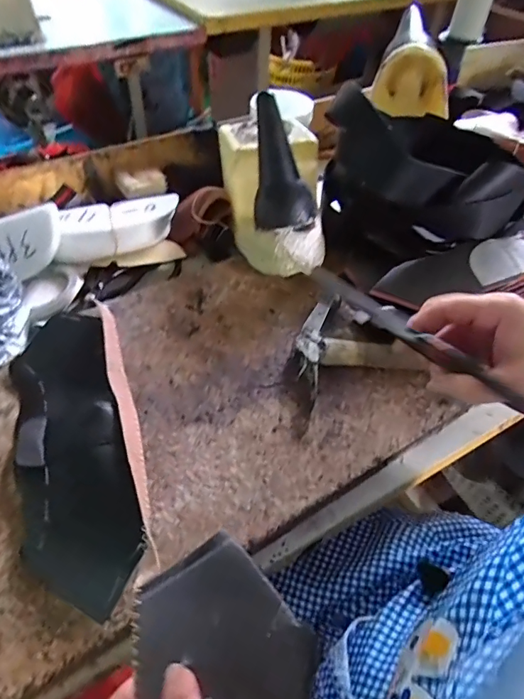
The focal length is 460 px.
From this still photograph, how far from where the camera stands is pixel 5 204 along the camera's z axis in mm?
614

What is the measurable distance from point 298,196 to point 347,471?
294 mm

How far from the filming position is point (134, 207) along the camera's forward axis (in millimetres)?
600

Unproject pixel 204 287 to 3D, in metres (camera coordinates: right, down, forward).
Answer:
(-0.066, -0.071, 0.526)

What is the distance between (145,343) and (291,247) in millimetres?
189

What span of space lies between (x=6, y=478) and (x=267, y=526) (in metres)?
0.215

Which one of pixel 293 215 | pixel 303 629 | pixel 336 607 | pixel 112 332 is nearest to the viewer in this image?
pixel 303 629

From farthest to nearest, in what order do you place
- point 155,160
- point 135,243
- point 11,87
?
point 11,87 → point 155,160 → point 135,243

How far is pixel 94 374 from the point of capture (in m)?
0.415

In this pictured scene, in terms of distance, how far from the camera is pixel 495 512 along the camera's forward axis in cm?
81.3

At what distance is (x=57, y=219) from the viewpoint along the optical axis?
1.874 ft

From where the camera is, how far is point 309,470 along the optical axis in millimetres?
385

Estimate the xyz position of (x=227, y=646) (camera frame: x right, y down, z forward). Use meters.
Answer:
(-0.019, 0.165, 0.254)

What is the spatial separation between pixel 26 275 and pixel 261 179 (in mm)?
289

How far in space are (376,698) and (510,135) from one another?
82.3 centimetres

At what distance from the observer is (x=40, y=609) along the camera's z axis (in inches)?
12.36

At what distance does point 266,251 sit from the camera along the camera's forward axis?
20.73 inches

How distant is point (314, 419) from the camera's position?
41.6 centimetres

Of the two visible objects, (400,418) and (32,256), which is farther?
(32,256)

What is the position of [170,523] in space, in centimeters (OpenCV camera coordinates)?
(-7.1, 13.4, 35.3)

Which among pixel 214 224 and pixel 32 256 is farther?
pixel 214 224

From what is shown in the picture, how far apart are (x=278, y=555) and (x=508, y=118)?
0.795 meters

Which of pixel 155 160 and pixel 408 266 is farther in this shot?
pixel 155 160
